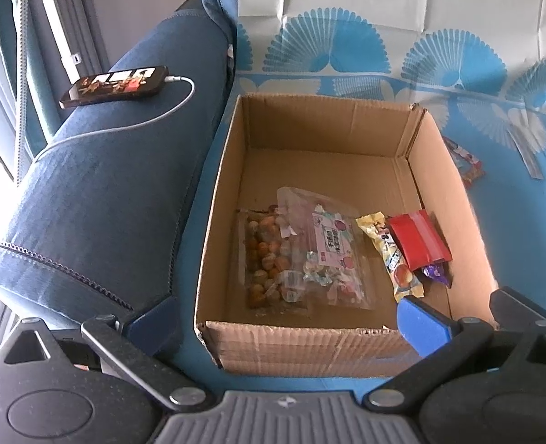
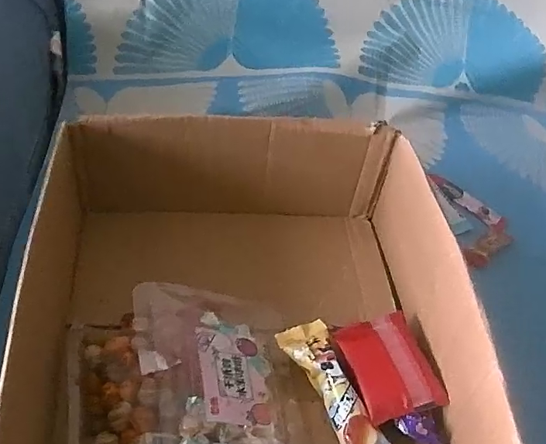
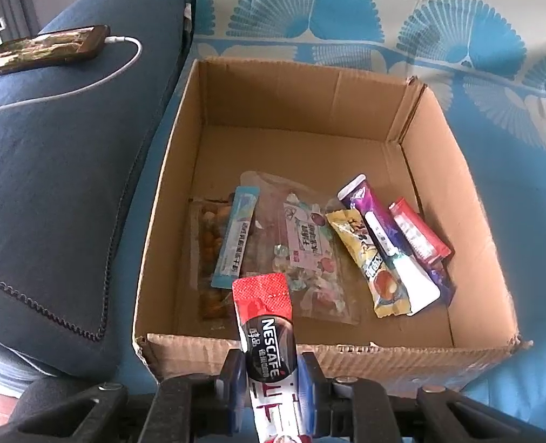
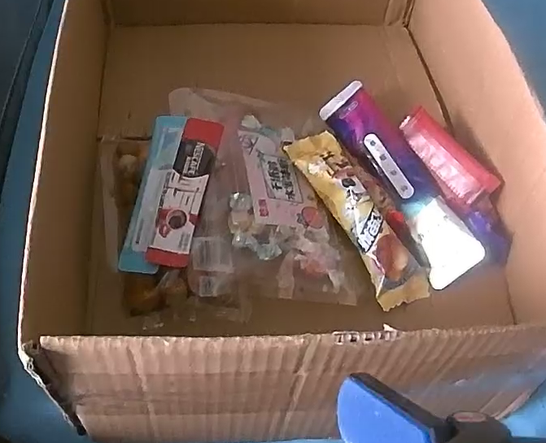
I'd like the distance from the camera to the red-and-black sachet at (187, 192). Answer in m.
0.354
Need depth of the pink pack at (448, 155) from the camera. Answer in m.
0.394
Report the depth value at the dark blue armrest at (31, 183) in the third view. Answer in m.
0.294
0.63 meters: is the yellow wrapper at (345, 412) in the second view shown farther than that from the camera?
No.
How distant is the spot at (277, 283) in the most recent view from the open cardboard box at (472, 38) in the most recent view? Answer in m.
0.228
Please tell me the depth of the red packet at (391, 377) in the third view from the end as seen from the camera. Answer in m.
0.383
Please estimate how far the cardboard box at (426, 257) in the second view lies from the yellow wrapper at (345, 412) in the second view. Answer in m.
0.138
